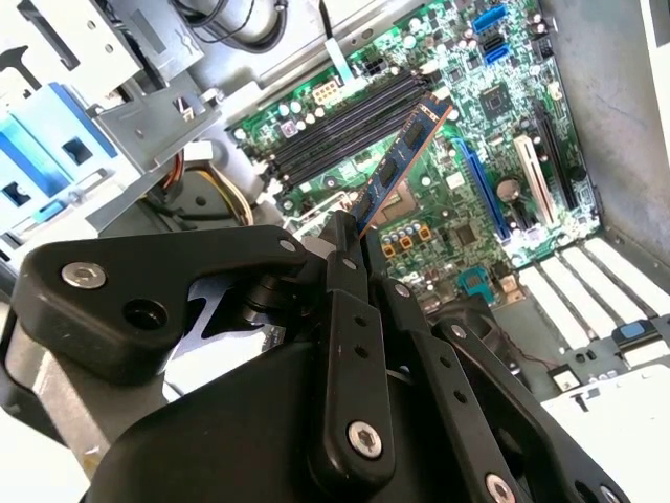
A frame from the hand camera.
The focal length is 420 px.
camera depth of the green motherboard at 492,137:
33.8 cm
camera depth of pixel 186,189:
37.3 cm
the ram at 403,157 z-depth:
14.5 cm
